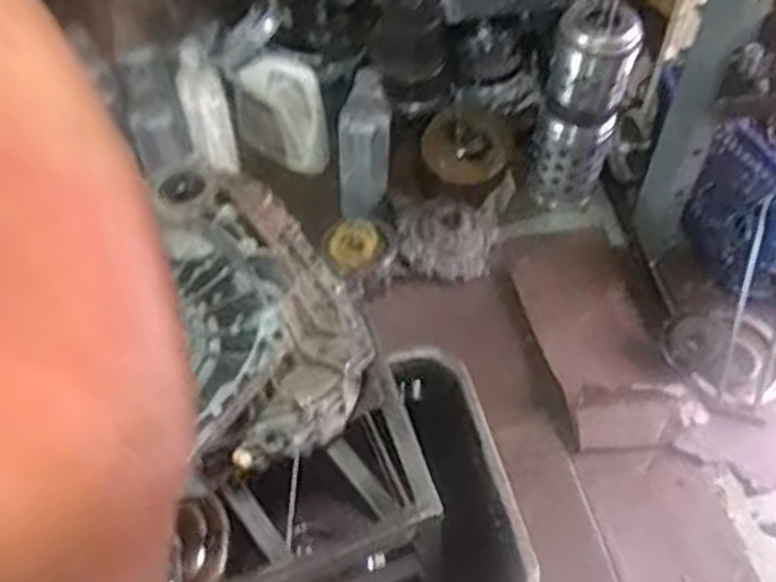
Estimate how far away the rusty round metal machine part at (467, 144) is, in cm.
190.1
